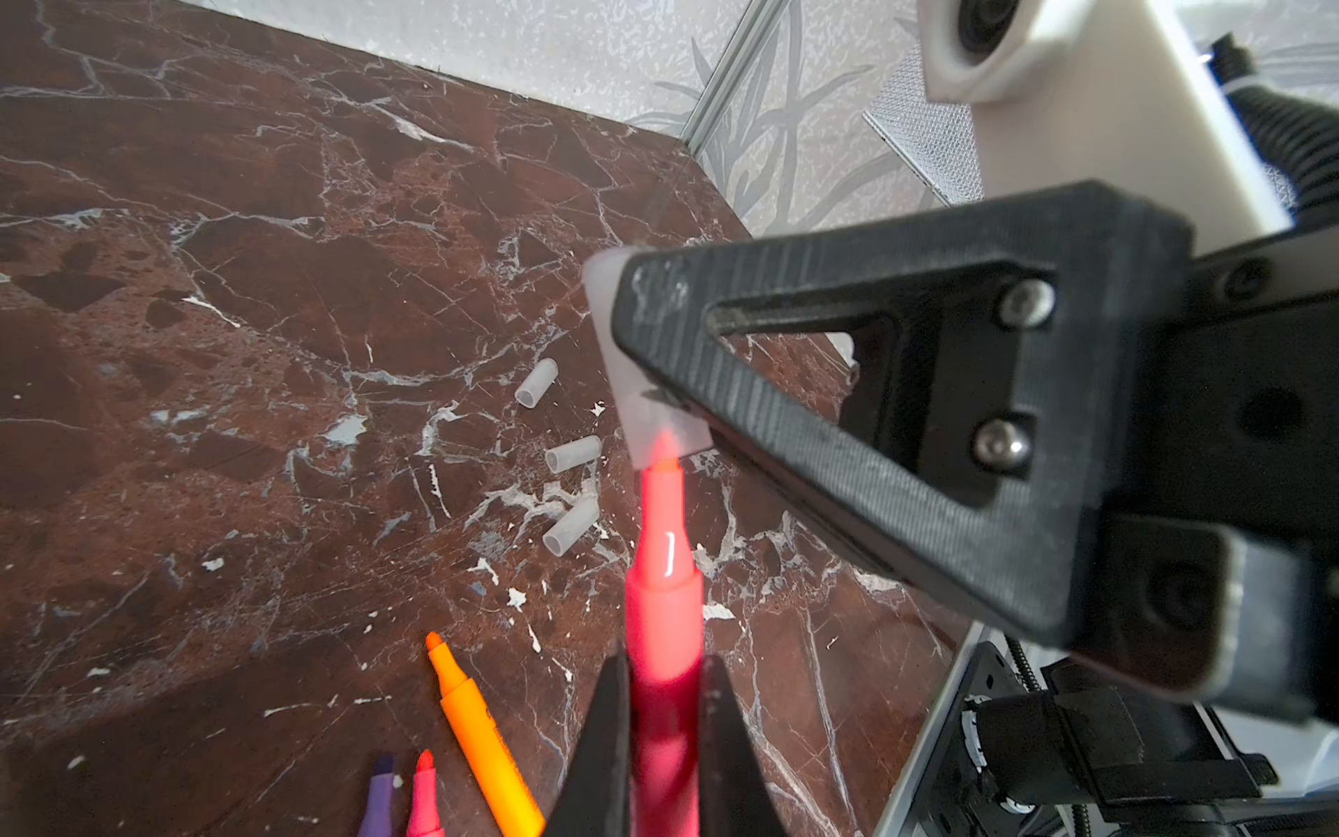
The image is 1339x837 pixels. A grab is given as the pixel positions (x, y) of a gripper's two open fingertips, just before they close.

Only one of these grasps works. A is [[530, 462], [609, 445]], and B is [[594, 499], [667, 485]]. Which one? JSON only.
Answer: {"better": "A", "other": "misses"}

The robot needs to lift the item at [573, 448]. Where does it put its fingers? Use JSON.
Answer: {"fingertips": [[563, 434], [586, 481]]}

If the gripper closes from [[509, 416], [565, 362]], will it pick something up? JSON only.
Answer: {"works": true}

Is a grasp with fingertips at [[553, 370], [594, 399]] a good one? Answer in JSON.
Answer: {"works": false, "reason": "finger_hits_object"}

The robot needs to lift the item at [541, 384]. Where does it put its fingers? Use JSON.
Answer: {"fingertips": [[515, 369], [559, 401]]}

